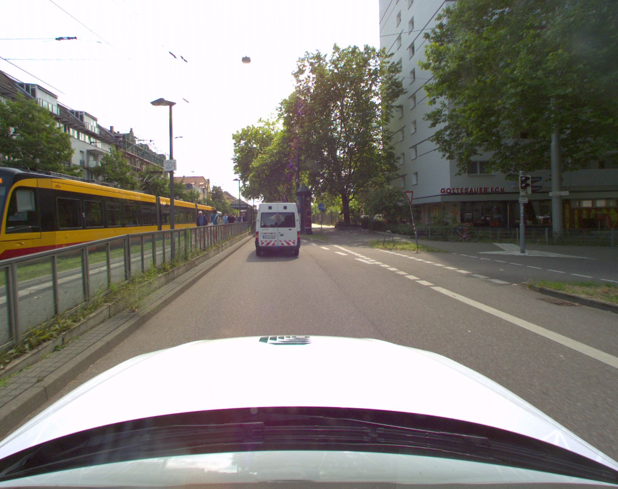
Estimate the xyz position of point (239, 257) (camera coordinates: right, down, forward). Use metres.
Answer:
(-3.02, 0.55, 13.06)

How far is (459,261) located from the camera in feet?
39.2

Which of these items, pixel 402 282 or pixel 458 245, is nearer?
pixel 402 282

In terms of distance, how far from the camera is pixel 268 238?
41.6ft

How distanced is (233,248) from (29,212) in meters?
8.44

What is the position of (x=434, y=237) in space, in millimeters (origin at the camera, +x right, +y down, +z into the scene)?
(8201, -506, 21575)

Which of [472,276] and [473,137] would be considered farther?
[473,137]

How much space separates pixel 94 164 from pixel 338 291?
166ft

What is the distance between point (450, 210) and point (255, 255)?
2081 centimetres

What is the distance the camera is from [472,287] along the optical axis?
7403 mm

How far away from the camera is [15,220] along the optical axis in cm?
968

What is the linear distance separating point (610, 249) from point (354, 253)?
37.1 feet

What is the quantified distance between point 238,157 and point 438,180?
1135 inches

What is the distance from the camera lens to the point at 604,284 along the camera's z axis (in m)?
7.04

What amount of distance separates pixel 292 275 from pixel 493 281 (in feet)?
16.4

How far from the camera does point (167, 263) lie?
7151 millimetres

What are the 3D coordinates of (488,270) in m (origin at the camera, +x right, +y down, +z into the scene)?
(5.19, 0.72, 9.74)

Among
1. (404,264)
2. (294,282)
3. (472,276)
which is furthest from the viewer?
(404,264)

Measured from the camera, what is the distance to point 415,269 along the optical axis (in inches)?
402

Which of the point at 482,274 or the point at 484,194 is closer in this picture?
the point at 482,274

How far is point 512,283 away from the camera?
26.1 feet

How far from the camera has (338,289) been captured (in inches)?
285

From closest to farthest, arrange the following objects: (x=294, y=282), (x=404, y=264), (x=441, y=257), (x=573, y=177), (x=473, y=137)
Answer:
(x=294, y=282) → (x=404, y=264) → (x=441, y=257) → (x=473, y=137) → (x=573, y=177)
